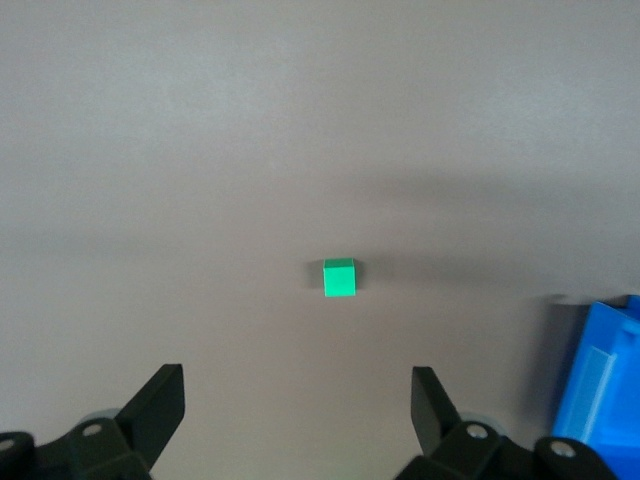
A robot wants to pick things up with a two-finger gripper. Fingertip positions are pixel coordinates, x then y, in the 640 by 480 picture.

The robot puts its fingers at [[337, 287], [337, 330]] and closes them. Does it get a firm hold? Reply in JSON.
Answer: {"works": false, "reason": "finger_hits_object"}

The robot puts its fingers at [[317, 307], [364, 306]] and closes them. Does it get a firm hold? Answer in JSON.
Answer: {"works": false, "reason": "misses"}

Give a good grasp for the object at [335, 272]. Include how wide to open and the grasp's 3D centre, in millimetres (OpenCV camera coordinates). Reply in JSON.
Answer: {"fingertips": [[315, 277], [363, 275]], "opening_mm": 54, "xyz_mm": [19, 36, 432]}

